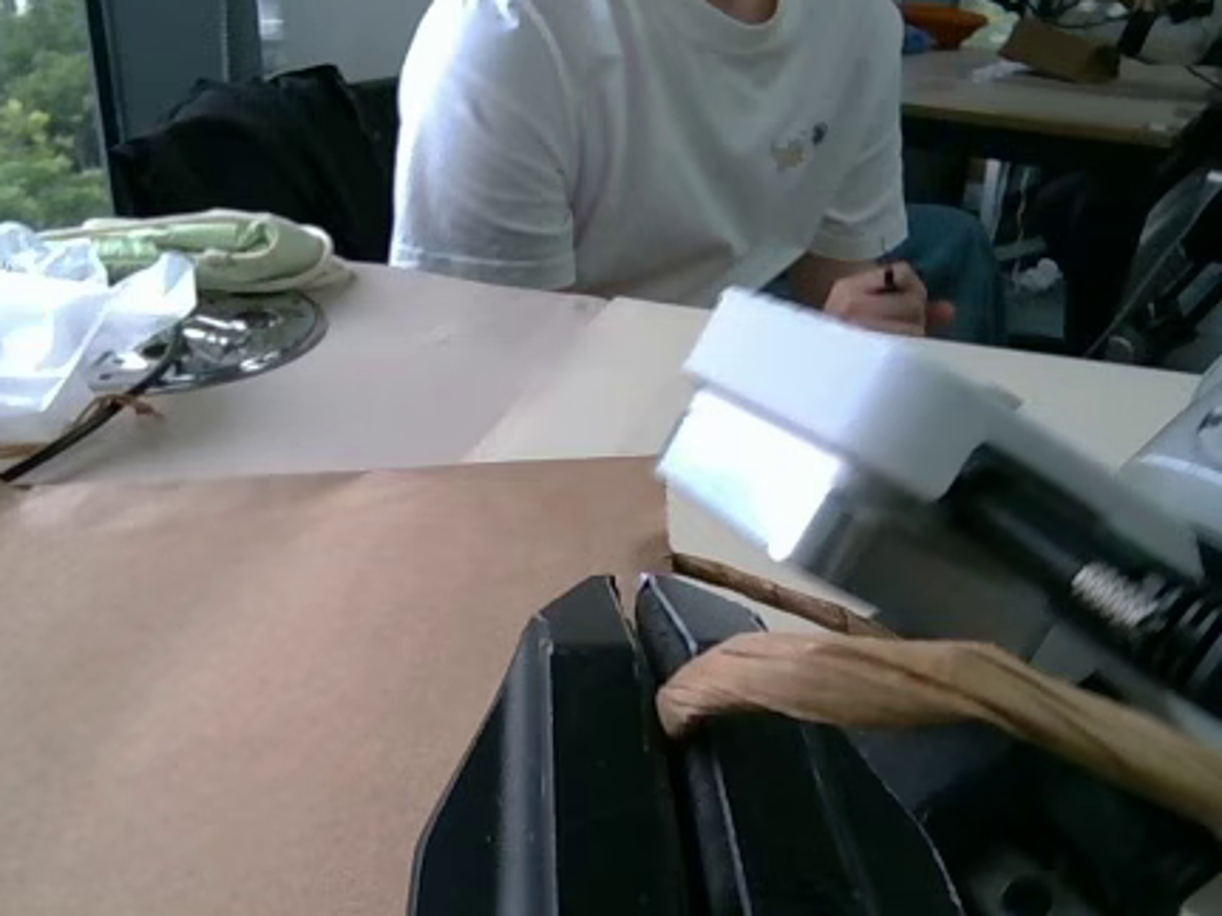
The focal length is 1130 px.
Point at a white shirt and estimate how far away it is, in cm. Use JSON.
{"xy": [613, 140], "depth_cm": 81.7}
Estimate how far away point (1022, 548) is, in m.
0.133
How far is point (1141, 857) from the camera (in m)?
0.141
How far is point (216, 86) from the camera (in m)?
0.931
